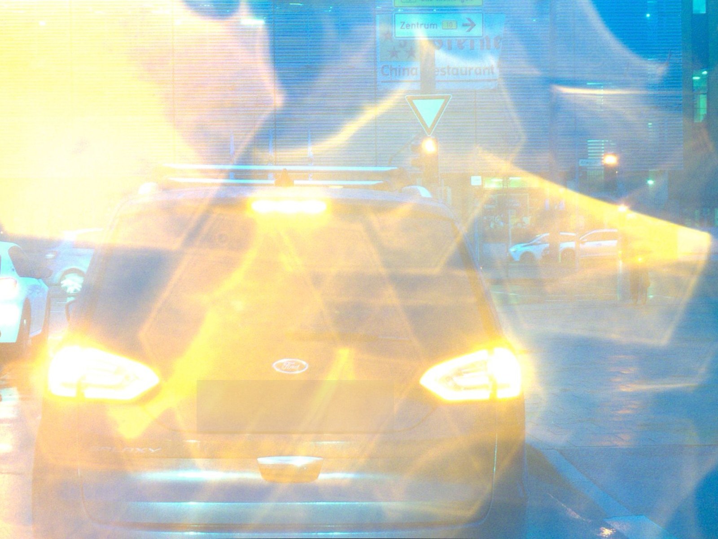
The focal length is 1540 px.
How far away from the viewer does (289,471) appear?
5.05 m

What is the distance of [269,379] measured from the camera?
16.8 ft

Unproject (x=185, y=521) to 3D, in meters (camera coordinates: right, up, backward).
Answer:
(-0.58, -0.83, -5.11)

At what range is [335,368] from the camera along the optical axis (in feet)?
16.7

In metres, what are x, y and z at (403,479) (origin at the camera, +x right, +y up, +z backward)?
(0.15, -0.69, -5.09)

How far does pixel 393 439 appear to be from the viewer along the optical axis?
505 cm

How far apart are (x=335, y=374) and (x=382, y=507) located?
457 mm

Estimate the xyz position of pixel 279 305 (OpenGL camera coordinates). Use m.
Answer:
(-0.26, -0.12, -5.10)

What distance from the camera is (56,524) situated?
16.7 feet

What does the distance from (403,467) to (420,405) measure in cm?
23

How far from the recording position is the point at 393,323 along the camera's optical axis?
16.8ft

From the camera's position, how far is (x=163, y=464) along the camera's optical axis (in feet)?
16.4

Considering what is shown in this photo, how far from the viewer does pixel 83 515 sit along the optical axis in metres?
5.07

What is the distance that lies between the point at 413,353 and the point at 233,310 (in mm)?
616

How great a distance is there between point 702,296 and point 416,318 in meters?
22.8

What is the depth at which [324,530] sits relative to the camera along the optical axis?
5.06m

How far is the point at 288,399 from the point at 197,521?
1.63ft

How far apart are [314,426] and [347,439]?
0.39 feet
